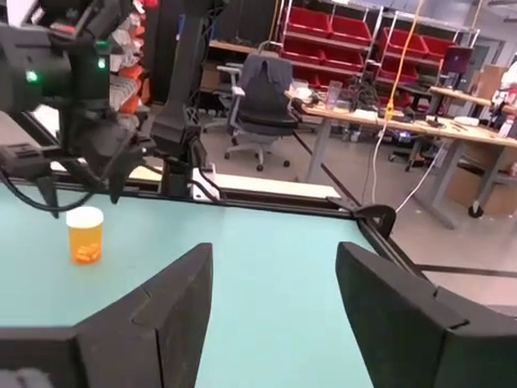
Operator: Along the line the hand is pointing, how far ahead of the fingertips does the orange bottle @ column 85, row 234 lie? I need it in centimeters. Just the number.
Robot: 30.8
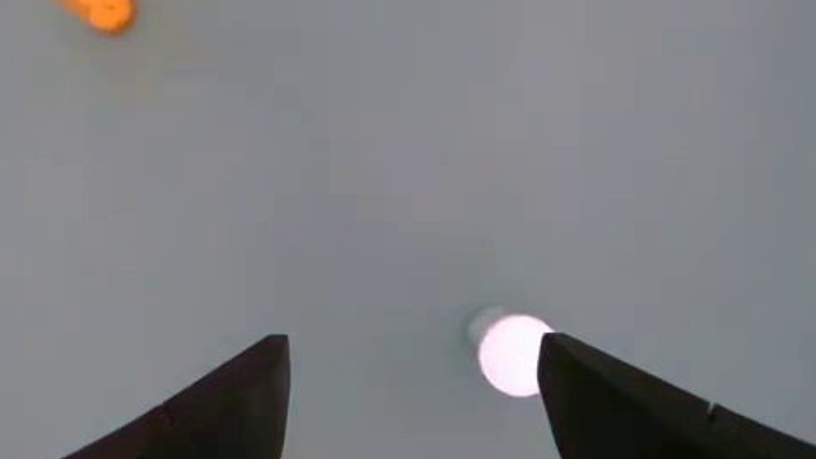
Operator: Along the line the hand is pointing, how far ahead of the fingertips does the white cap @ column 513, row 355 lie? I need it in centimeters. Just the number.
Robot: 5.9
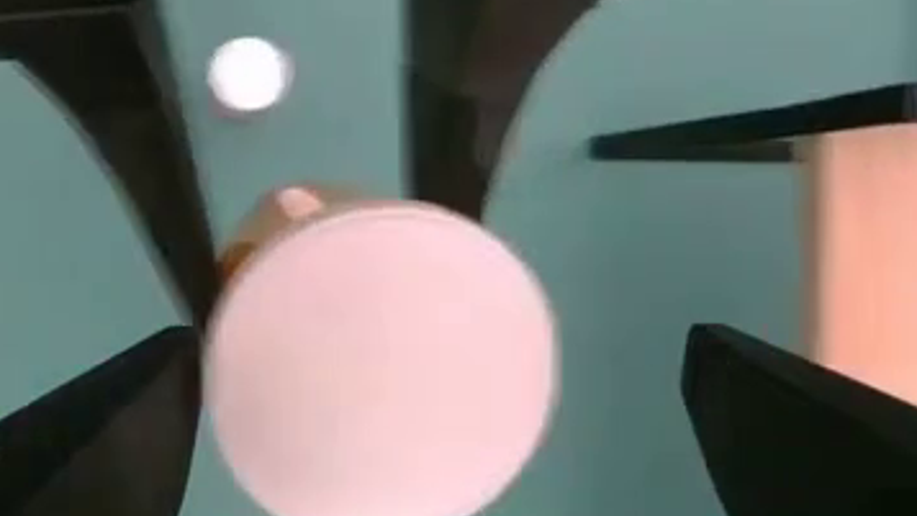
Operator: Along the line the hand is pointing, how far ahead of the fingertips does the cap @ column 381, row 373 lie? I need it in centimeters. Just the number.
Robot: 1.4
